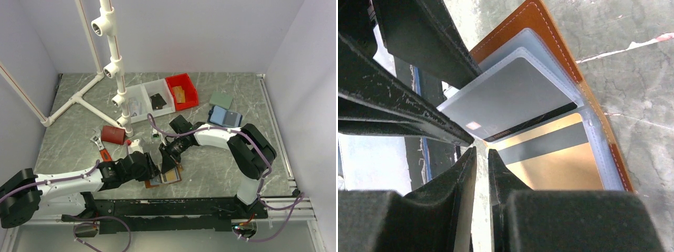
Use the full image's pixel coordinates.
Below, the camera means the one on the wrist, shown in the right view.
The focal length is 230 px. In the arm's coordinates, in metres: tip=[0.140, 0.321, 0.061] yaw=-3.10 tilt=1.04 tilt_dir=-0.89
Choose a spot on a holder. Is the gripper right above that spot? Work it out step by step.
Holder: pixel (537, 21)
Going straight down, the gripper lands at: (513, 146)
Offset right in the picture ≈ 0.028 m
Offset up in the picture ≈ 0.081 m
Picture right, in the arm's axes = (cos(yaw), sin(yaw)) = (cos(-3.10), sin(-3.10)) = (-0.999, -0.042)
Picture up, in the arm's axes = (-sin(yaw), cos(yaw)) = (0.042, -0.999)
Move = offset right × picture right + offset up × picture up = 0.028 × (-0.999, -0.042) + 0.081 × (0.042, -0.999) = (-0.025, -0.082) m
Goal = tip + move = (0.140, 0.321) + (-0.025, -0.082) = (0.115, 0.239) m
Distance to move = √((-0.025)² + (-0.082)²) = 0.086 m
Lined up (within 0.02 m)? 0.086 ≥ 0.02, so no
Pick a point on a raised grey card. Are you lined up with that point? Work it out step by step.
Raised grey card: pixel (510, 100)
Going straight down, the gripper lands at: (513, 146)
Offset right in the picture ≈ 0.013 m
Offset up in the picture ≈ 0.034 m
Picture right, in the arm's axes = (cos(yaw), sin(yaw)) = (cos(-3.10), sin(-3.10)) = (-0.999, -0.042)
Picture up, in the arm's axes = (-sin(yaw), cos(yaw)) = (0.042, -0.999)
Move = offset right × picture right + offset up × picture up = 0.013 × (-0.999, -0.042) + 0.034 × (0.042, -0.999) = (-0.012, -0.035) m
Goal = tip + move = (0.140, 0.321) + (-0.012, -0.035) = (0.128, 0.286) m
Distance to move = √((-0.012)² + (-0.035)²) = 0.037 m
Lined up (within 0.02 m)? 0.037 ≥ 0.02, so no
